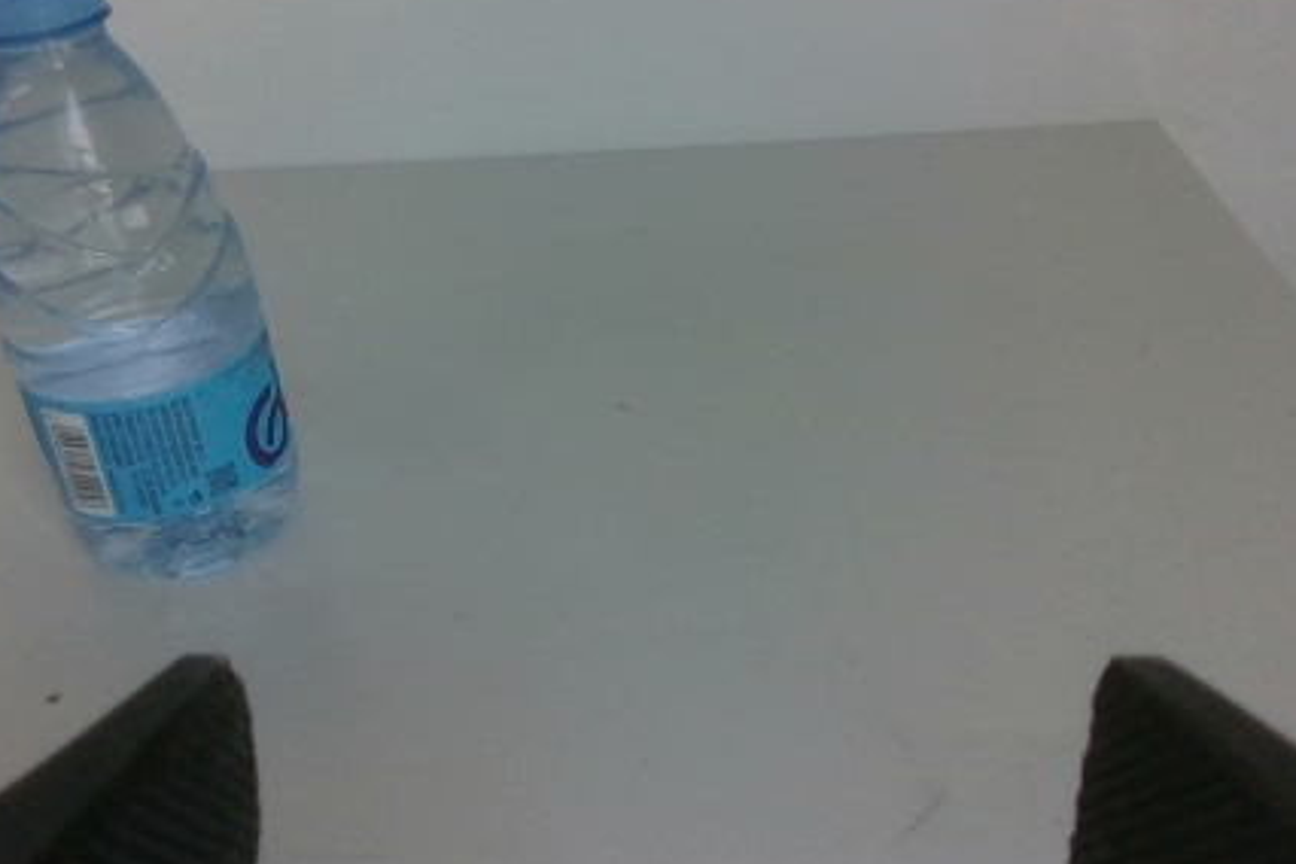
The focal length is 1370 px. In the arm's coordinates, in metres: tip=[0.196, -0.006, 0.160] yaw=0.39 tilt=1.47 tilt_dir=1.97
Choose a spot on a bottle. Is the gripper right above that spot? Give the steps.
Bottle: pixel (108, 241)
Going straight down, the gripper lands: below the picture
Gap right in the picture: about -0.127 m
Gap up in the picture: about 0.223 m
Picture right, in the arm's axes = (cos(yaw), sin(yaw)) = (cos(0.39), sin(0.39)) = (0.925, 0.380)
Picture up, in the arm's axes = (-sin(yaw), cos(yaw)) = (-0.380, 0.925)
Move = gap right * picture right + gap up * picture up = -0.127 * (0.925, 0.380) + 0.223 * (-0.380, 0.925) = (-0.202, 0.158) m
New position = tip + move = (0.196, -0.006) + (-0.202, 0.158) = (-0.006, 0.152) m
Distance to move = sqrt((-0.202)^2 + 0.158^2) = 0.256 m
Lined up (within 0.02 m)? 0.256 >= 0.02, so no
